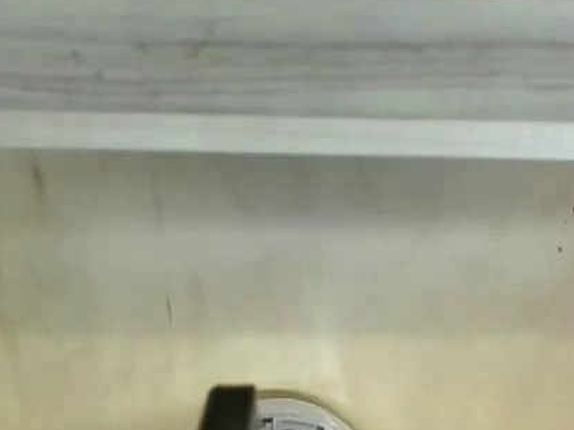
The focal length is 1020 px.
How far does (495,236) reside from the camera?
0.956 feet

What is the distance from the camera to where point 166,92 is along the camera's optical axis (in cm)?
16.4

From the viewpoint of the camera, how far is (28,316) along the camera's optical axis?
30.4 centimetres

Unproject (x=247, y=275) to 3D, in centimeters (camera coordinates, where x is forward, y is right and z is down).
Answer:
(29.7, -1.1, 1.8)

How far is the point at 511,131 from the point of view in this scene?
165 mm

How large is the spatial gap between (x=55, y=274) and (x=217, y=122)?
0.483 ft

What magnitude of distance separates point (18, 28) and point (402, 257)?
159mm

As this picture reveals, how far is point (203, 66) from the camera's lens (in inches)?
6.37

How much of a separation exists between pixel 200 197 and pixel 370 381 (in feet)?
0.261

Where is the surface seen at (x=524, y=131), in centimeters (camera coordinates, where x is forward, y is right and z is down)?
(16.5, 3.9, -1.3)

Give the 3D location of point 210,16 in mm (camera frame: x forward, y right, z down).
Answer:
(159, -11, -30)

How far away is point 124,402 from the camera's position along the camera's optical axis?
1.040 feet

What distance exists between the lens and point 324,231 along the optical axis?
29.1 cm

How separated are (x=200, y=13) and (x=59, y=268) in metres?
0.155

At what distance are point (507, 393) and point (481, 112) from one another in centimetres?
17.1

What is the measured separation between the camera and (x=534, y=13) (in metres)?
0.158

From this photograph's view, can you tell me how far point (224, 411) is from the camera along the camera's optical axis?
0.481 feet

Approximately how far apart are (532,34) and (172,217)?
0.498 feet
